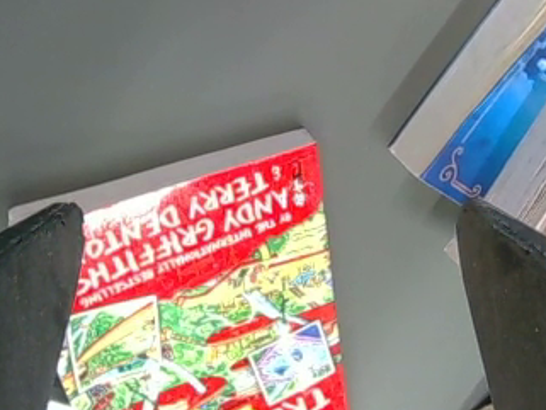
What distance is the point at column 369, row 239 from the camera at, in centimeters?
33.7 cm

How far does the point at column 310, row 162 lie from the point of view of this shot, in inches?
11.2 in

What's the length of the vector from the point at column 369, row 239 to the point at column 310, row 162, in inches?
2.8 in

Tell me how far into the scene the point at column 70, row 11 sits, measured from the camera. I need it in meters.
0.238 m

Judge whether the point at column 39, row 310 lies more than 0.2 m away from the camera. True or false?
False

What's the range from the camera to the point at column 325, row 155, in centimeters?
30.4 cm

